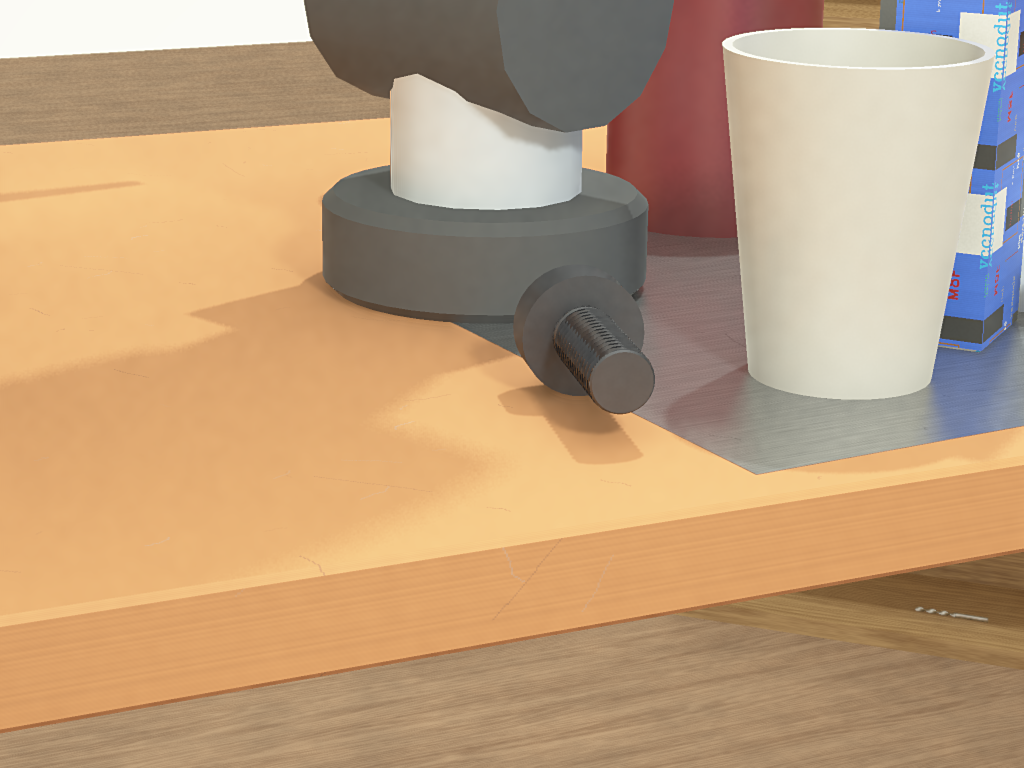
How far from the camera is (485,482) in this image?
2.107 ft

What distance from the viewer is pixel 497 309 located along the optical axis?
2.601 feet

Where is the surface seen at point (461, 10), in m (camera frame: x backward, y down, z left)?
(-0.768, -0.122, 0.016)

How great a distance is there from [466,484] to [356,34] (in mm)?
229

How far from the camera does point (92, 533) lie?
0.600 m

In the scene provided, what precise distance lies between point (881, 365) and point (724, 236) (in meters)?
0.217

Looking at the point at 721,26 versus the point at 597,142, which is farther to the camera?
the point at 597,142

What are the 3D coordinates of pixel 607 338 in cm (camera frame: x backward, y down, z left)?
(-67.8, -1.3, -2.8)

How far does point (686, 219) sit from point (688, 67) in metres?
0.060

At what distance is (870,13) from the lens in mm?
2004

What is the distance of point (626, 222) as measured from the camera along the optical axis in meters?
0.812

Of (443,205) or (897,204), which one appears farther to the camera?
(443,205)

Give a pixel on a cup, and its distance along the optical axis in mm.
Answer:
[850, 200], 695 mm

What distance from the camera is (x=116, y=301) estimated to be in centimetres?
82.0

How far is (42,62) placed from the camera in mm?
5185

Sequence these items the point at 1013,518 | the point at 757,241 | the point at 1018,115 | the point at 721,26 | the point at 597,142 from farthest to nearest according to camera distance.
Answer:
the point at 597,142
the point at 721,26
the point at 1018,115
the point at 757,241
the point at 1013,518

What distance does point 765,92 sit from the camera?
2.282ft

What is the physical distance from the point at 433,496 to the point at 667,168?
0.324 meters
